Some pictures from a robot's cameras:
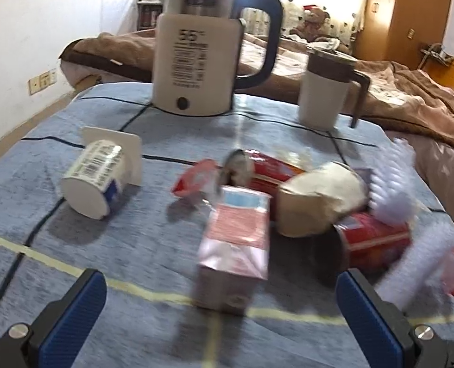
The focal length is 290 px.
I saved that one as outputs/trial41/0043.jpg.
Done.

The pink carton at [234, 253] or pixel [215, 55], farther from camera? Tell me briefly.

Pixel [215, 55] is deeper.

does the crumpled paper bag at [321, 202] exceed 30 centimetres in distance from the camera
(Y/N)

N

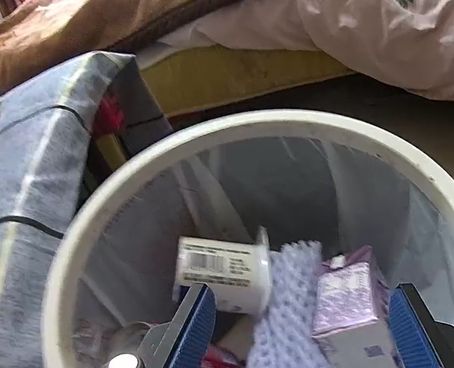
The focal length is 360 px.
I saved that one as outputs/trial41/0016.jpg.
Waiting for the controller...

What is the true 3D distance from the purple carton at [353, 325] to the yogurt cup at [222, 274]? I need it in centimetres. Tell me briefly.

The distance is about 9.5 centimetres.

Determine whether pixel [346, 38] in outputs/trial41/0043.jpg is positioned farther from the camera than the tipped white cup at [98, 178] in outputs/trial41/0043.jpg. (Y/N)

Y

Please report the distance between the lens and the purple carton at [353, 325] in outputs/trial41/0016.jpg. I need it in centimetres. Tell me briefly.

Roughly 16.4 centimetres from the viewpoint.

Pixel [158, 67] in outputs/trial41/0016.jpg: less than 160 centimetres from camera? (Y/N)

Y

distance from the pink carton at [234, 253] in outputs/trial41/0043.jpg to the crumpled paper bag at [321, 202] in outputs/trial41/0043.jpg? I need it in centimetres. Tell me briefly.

About 7.7 centimetres.

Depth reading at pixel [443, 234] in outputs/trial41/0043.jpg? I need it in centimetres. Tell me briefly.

I'd say 18.6 centimetres.

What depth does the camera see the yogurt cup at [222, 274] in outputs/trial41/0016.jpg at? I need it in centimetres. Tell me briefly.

Roughly 23.3 centimetres from the viewpoint.

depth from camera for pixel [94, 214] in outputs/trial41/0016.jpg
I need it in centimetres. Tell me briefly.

22.0 centimetres from the camera.

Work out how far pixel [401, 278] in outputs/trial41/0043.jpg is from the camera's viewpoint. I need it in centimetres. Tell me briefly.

I'd estimate 16.9 centimetres.

